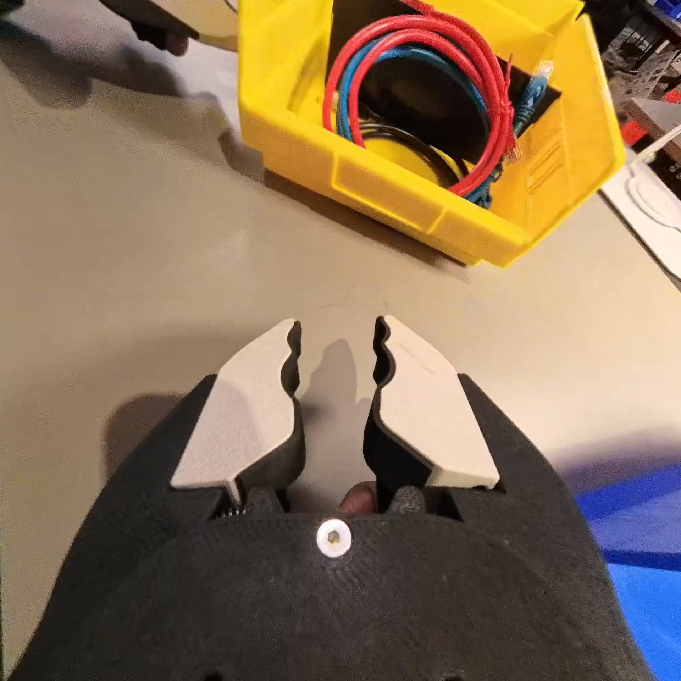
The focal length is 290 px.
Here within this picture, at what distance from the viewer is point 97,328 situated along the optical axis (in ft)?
0.478

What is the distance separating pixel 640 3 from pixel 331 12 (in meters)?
4.269

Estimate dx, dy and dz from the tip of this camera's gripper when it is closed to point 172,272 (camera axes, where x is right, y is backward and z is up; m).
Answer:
(-0.098, -0.025, 0.031)

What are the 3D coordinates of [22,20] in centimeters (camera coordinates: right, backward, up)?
(-23.8, -21.3, 23.9)

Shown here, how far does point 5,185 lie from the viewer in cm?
16.2

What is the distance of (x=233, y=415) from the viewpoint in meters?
0.078

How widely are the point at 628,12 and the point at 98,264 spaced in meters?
4.607

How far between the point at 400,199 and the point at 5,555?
0.829ft

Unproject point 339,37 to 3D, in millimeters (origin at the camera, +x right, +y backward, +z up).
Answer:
(-1, -244, 259)

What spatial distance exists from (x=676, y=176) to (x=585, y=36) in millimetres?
1624

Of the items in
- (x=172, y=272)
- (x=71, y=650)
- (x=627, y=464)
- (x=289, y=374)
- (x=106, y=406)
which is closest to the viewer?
(x=71, y=650)

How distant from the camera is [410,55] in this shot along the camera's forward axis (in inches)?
8.72

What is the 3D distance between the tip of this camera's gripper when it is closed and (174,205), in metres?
0.140

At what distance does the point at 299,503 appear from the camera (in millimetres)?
140

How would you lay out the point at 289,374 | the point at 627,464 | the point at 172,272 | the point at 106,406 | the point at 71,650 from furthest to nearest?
the point at 627,464, the point at 172,272, the point at 106,406, the point at 289,374, the point at 71,650

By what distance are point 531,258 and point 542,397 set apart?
139 millimetres

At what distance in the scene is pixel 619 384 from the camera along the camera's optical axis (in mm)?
235

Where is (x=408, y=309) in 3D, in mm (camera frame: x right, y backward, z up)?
(49, -207, 23)

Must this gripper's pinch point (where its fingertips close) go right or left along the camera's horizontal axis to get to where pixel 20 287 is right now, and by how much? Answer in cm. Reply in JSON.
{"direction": "left", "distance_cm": 16.0}

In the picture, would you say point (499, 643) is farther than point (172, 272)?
No

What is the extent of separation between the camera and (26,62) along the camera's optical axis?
0.653 ft

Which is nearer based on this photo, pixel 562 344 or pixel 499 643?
pixel 499 643

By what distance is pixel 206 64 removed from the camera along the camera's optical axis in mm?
252

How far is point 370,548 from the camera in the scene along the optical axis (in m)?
0.049

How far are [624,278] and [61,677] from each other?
439mm

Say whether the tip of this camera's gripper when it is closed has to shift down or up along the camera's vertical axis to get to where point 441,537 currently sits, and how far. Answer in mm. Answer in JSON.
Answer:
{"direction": "down", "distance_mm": 43}

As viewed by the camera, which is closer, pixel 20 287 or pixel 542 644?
pixel 542 644
